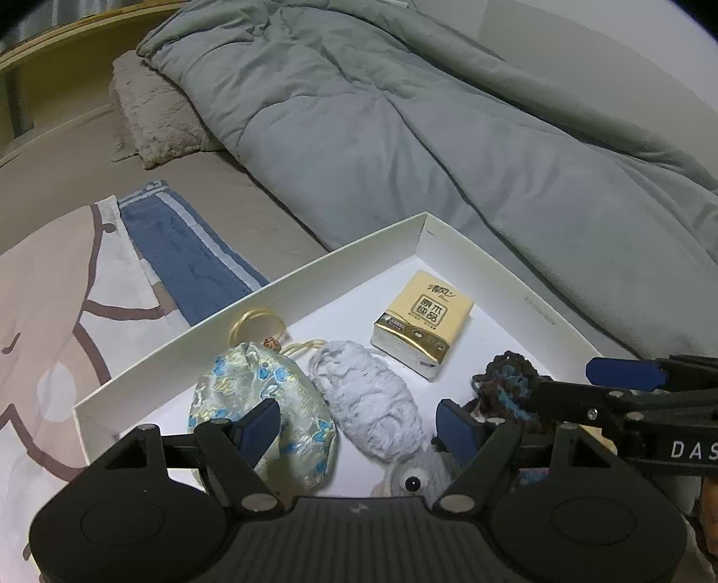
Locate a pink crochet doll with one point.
no pink crochet doll in view
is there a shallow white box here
yep
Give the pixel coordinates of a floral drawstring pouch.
(300, 410)
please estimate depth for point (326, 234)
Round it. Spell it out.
thirty-four centimetres
